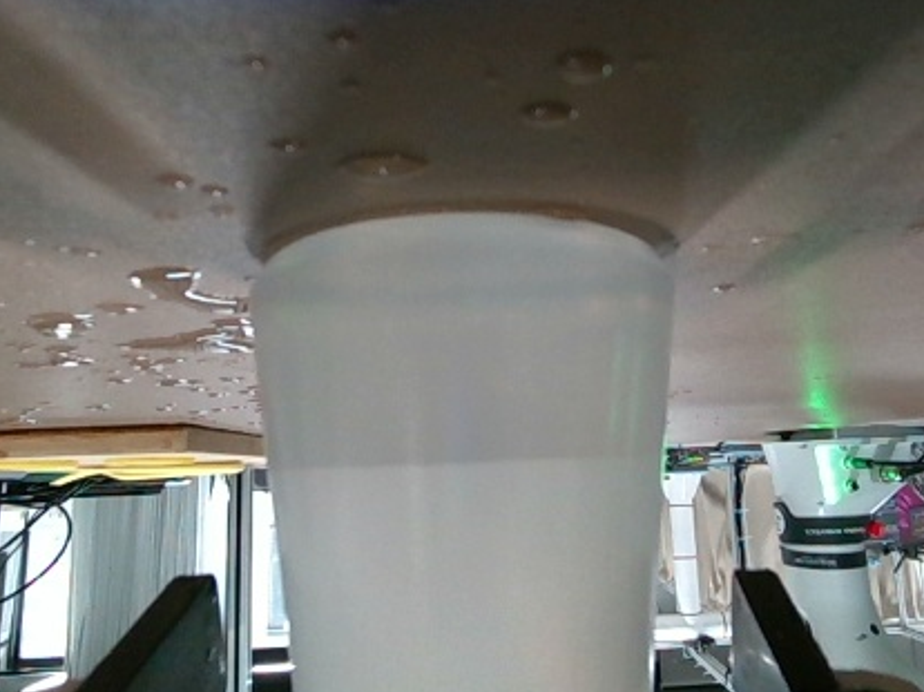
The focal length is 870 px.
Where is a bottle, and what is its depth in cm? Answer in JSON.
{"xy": [465, 489], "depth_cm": 11.5}
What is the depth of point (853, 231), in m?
0.142
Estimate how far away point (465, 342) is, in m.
0.116
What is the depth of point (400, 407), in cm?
11.6
